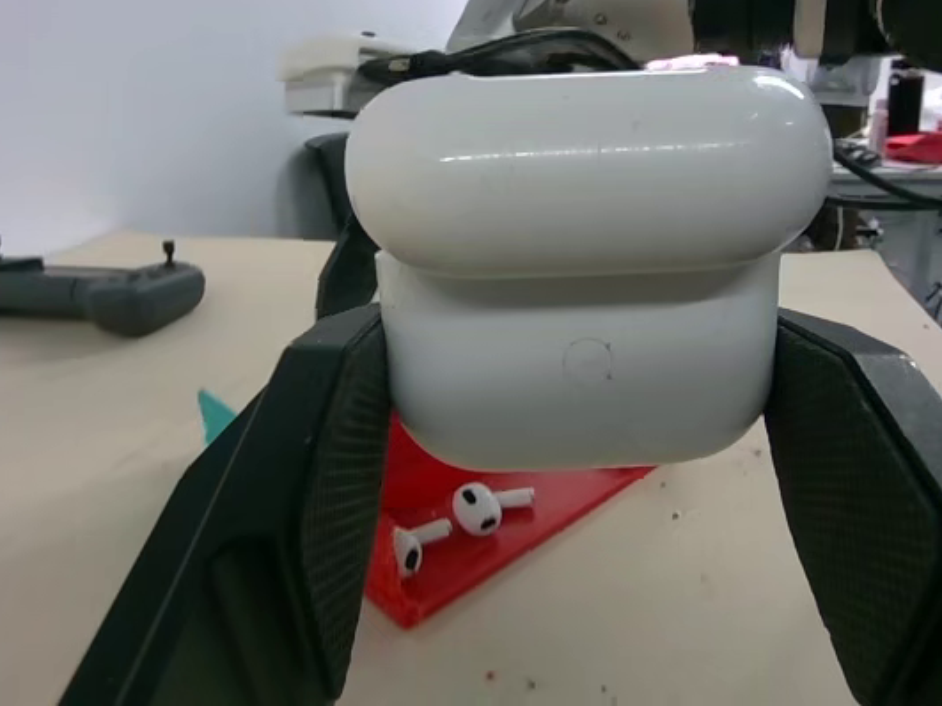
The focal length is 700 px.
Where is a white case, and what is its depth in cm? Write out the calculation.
Position in the image: (586, 281)
Edge pixels: (379, 275), (780, 264)
Apparent span = √((780 - 379)² + (275 - 264)²) = 401 px
Physical span ≈ 5.0 cm
Distance from the camera = focal length × physical span / apparent span = 700 × 5.0 / 401 = 8.7 cm
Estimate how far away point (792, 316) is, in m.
0.092
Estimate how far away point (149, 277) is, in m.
0.546
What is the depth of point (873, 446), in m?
0.066
